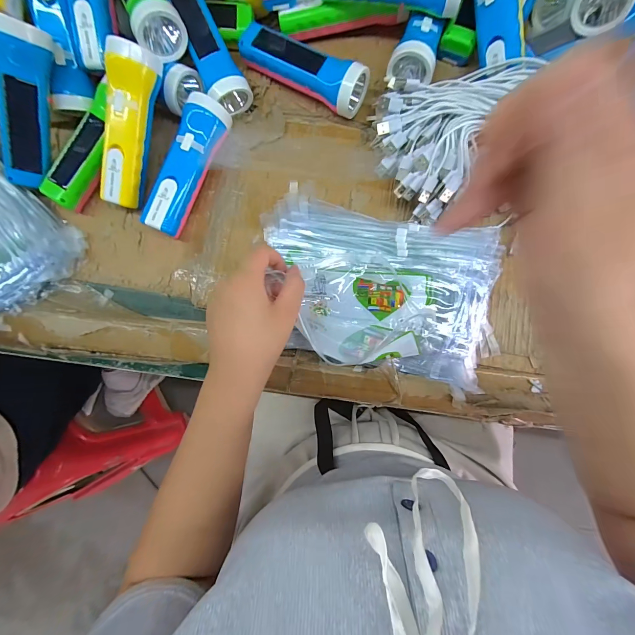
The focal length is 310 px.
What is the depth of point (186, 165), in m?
0.346
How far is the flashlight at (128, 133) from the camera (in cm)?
34.5
